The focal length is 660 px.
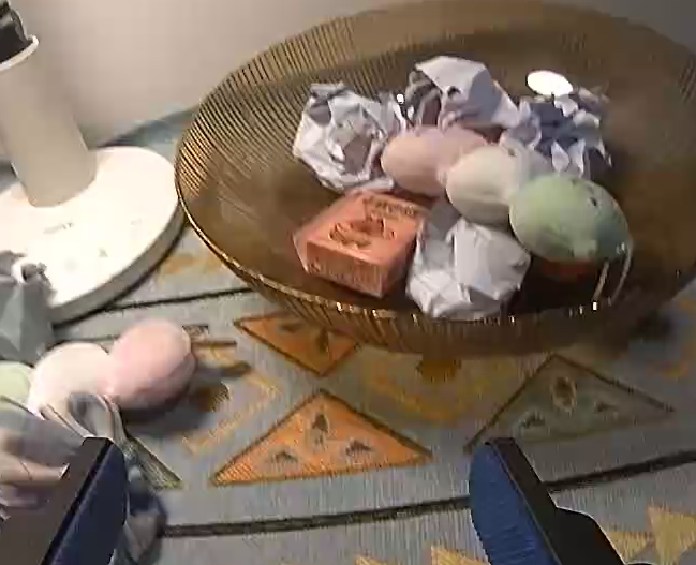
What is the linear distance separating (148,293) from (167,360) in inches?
3.34

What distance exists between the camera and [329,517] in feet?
0.769

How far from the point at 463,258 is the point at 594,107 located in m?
0.132

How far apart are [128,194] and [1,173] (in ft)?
0.521

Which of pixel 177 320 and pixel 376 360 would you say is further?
pixel 177 320

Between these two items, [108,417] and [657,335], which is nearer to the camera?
[108,417]

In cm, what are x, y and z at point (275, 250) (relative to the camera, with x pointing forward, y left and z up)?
(31.3, 3.5, 1.5)

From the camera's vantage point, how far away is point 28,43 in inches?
13.26

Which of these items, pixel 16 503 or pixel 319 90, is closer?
pixel 16 503

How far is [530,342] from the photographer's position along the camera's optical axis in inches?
8.26

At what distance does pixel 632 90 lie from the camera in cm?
33.6

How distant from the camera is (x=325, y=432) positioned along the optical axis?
0.862 feet

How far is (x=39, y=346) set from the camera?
0.292m

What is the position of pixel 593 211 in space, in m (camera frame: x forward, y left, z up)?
(0.232, -0.091, 0.026)

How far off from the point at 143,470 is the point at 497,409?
0.465 feet

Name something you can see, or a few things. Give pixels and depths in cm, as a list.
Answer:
- orange box (363, 236): 30.2 cm

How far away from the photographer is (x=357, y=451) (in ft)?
0.831

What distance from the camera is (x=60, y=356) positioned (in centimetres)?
27.5
